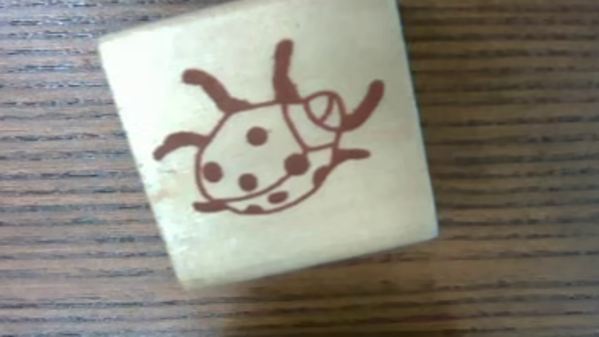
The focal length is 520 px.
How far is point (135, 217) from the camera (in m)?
0.089
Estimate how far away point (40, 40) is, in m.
0.081
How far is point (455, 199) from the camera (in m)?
0.090
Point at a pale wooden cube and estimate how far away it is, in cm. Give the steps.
Location: (260, 84)
Edge pixels: (138, 163), (415, 101)
Size in the image = √((415 - 138)² + (163 - 101)²) = 284 px
Actual size ≈ 3.0 cm
Depth = focal length · actual size / size in the image = 520 · 3.0 / 284 = 5.5 cm
